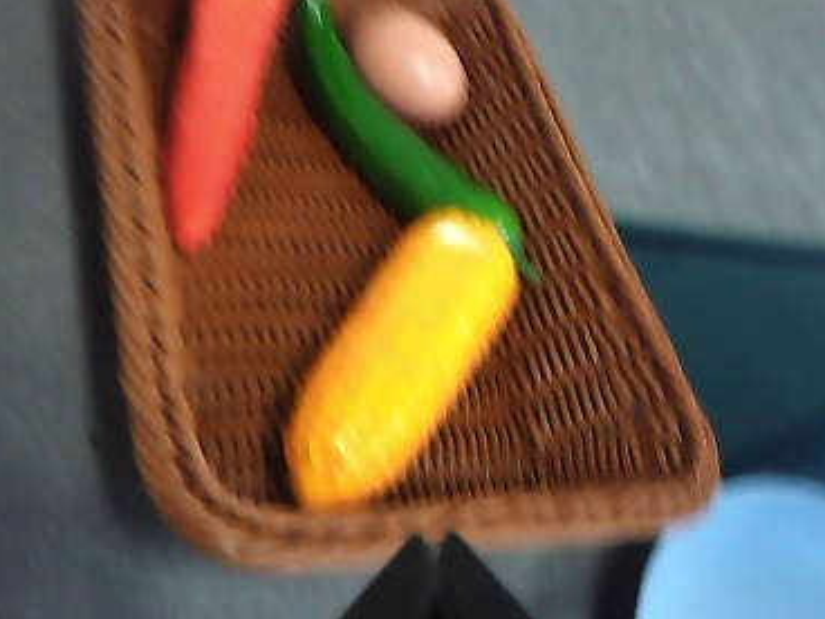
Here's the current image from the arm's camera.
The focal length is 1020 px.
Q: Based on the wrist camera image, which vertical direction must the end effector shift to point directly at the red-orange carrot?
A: It's up.
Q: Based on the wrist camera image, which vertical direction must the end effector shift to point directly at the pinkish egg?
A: It's up.
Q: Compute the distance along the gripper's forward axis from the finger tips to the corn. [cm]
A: 20.2 centimetres from the fingertips.
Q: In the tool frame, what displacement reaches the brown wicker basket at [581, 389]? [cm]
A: The gripper should go 5.4 centimetres right, 8.9 centimetres down and 24.6 centimetres forward.
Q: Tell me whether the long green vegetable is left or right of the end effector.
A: Left for the long green vegetable.
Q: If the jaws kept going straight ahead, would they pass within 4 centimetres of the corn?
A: no
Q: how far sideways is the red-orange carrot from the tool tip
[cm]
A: Something like 8.1 centimetres left.
